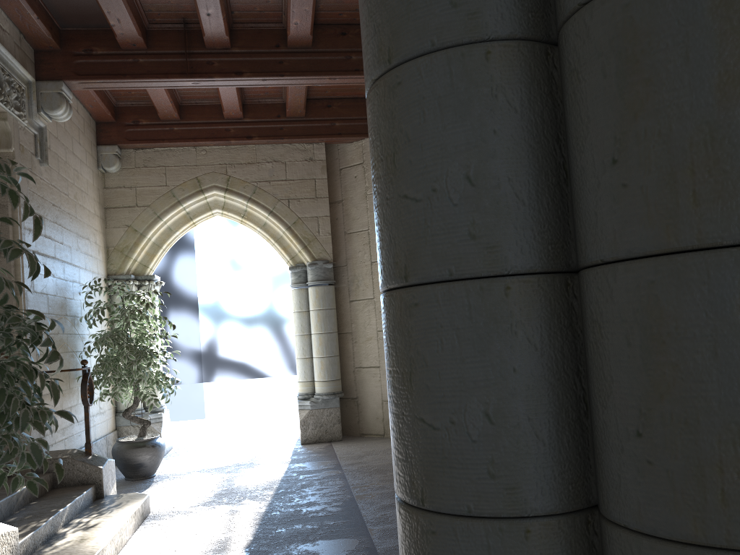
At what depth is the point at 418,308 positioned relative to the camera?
2.15ft

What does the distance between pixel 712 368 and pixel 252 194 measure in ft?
19.8

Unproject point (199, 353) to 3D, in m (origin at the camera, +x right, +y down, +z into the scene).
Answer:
(-2.10, 0.56, 7.90)

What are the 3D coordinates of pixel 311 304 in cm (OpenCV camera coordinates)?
(-57, -3, 628)

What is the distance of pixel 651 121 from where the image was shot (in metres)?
0.52

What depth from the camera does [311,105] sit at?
6.21 m

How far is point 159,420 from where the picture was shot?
19.9 ft

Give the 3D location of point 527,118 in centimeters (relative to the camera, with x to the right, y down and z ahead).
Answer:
(15, -18, 63)

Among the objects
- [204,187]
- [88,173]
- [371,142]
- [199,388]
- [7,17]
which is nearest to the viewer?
[371,142]

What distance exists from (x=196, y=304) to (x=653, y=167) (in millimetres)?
7786

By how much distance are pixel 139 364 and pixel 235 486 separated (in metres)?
1.19

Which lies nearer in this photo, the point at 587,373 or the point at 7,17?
the point at 587,373

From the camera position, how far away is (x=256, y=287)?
804cm

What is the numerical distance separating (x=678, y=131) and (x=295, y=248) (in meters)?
5.95

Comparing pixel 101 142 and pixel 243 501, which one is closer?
pixel 243 501

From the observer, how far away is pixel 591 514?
2.05ft

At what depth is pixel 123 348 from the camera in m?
5.02

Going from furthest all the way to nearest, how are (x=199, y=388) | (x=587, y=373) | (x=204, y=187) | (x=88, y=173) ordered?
(x=199, y=388)
(x=204, y=187)
(x=88, y=173)
(x=587, y=373)

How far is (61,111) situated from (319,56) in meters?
1.87

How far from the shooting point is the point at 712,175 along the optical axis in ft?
1.62

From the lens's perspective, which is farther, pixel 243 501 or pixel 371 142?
pixel 243 501

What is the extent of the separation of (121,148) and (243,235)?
222cm

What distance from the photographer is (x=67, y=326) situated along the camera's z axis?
4784 mm
